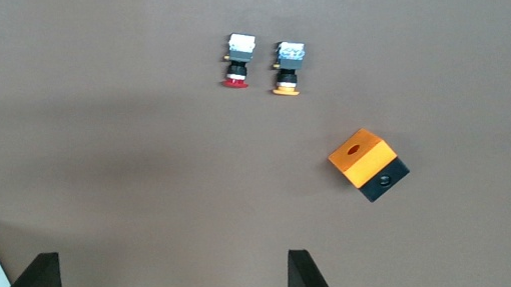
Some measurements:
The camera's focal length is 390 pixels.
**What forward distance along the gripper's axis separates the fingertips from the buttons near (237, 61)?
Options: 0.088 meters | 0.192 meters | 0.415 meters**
0.415 meters

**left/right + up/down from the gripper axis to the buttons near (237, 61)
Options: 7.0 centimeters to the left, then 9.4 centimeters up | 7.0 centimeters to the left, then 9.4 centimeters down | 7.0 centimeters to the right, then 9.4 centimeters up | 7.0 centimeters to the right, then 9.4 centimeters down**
7.0 centimeters to the right, then 9.4 centimeters up

